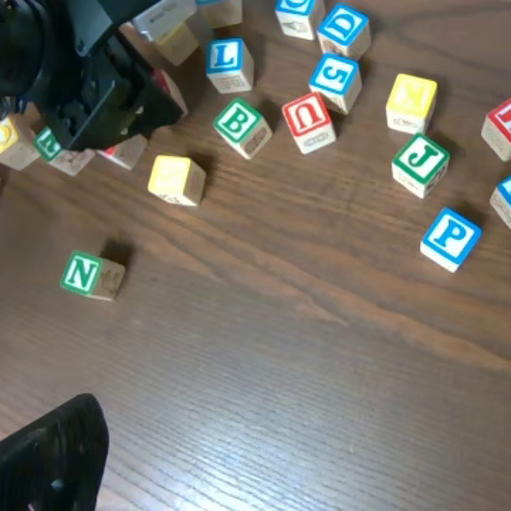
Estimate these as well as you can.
An instruction says 'move ___ from the yellow block located at column 410, row 101 to reach the yellow-faced cube located at column 178, row 176' in the camera's view. Which word would make it wrong, right or left? Answer: right
Would the yellow-faced cube located at column 178, row 176 have to shift right in the image to move horizontally toward the yellow block located at column 410, row 101? Answer: yes
